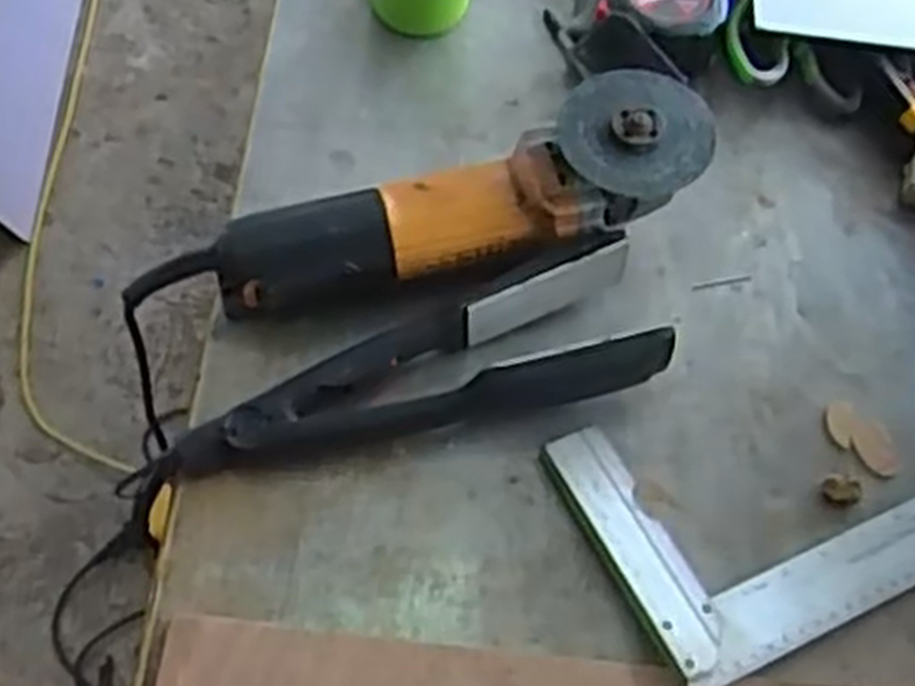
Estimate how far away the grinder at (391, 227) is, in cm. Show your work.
Opposite edges: (128, 313), (692, 88)
True span ~ 34.4 cm
Span in the image = sqrt((692 - 128)**2 + (313 - 88)**2) = 607 px
Focal length ~ 1190 px
Distance = focal length * true span / span in the image = 1190 * 34.4 / 607 = 67.4 cm
